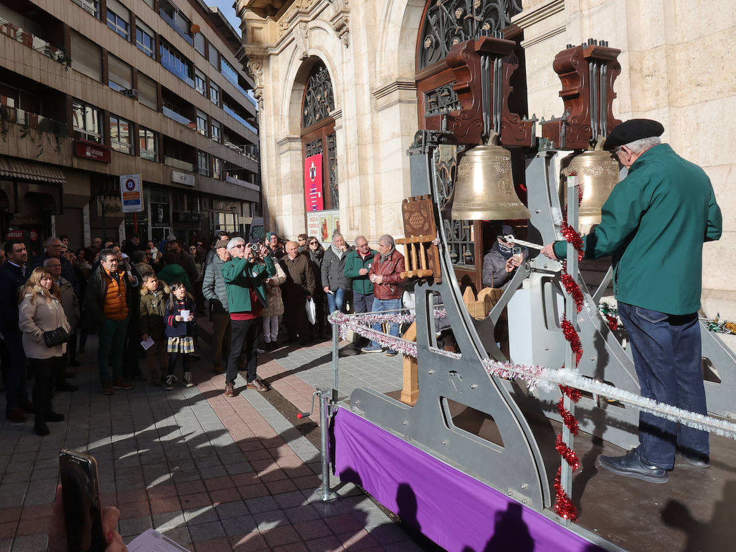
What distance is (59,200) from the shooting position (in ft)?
75.0

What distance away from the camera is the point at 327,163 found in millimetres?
12470

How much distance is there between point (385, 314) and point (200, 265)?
1197 centimetres

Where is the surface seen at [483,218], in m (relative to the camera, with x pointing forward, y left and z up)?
(3.39, -0.65, 0.33)

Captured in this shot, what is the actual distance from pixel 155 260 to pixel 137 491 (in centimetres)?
1033

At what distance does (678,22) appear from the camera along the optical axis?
17.5 ft

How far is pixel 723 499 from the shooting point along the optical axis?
9.40 ft

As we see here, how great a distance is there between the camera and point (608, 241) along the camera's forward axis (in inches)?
113

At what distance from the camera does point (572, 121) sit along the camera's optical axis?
3917 millimetres

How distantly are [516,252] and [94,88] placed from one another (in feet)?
76.5

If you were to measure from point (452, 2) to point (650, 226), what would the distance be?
21.3 ft

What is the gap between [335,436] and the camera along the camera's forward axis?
432 centimetres

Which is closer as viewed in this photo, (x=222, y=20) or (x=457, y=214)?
(x=457, y=214)

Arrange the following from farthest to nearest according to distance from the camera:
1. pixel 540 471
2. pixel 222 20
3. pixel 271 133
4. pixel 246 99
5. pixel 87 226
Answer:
pixel 246 99 > pixel 222 20 > pixel 87 226 > pixel 271 133 > pixel 540 471

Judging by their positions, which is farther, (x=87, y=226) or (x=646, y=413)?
(x=87, y=226)

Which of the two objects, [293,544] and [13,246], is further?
[13,246]

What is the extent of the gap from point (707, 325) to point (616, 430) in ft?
3.25

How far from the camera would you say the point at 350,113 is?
10.5 meters

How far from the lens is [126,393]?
728 cm

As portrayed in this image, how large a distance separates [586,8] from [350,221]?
5.74 m

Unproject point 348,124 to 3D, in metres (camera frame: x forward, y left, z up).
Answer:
(10.54, 0.35, 2.66)

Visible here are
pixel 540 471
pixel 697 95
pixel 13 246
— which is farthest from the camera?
pixel 13 246

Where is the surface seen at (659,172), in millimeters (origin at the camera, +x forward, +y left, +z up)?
(2881, -1374, 490)
